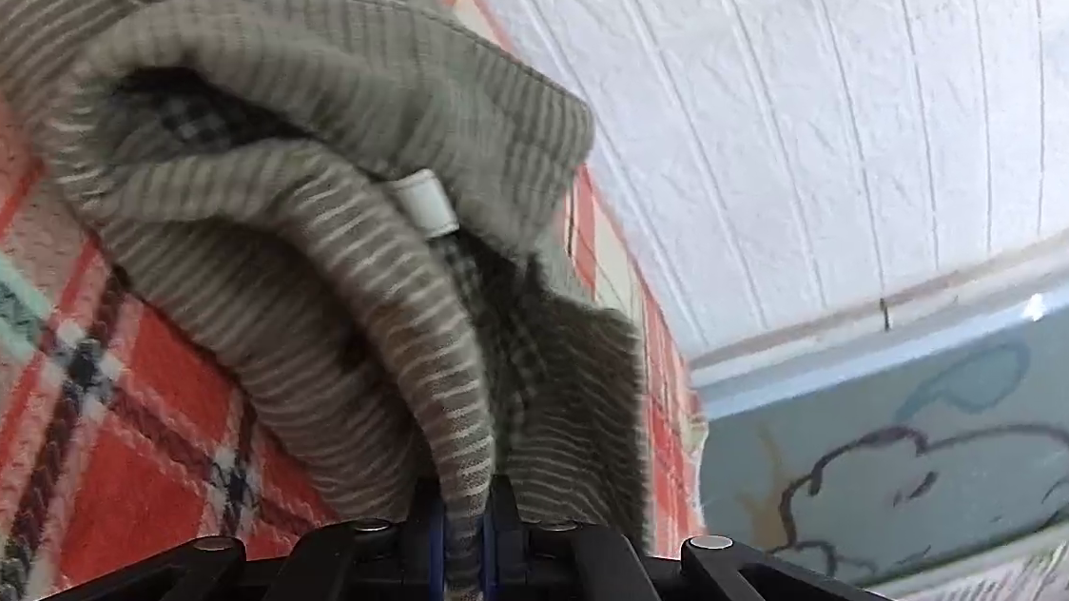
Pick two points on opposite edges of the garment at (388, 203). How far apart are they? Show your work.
Real span ≈ 10.4 cm
Edges: (217, 357), (535, 71)
Span in pixels = √((535 - 217)² + (357 - 71)²) = 428 px
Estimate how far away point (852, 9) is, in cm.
49.8
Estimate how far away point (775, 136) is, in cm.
60.4
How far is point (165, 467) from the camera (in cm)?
15.1
